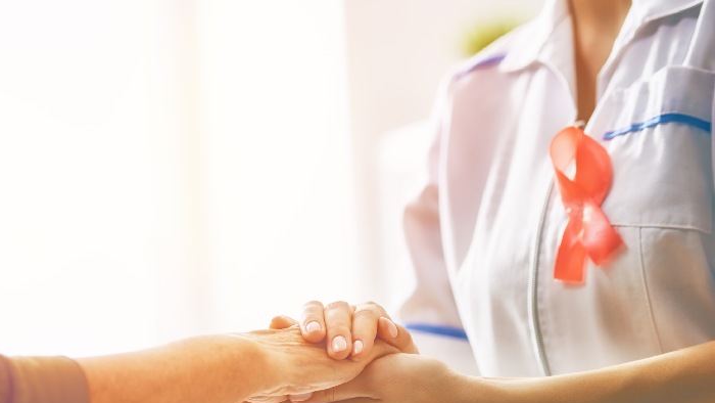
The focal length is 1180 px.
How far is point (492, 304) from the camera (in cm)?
90.9
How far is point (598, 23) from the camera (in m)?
0.95
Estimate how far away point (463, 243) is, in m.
0.97
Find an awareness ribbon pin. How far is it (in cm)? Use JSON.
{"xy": [583, 204], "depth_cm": 86.1}
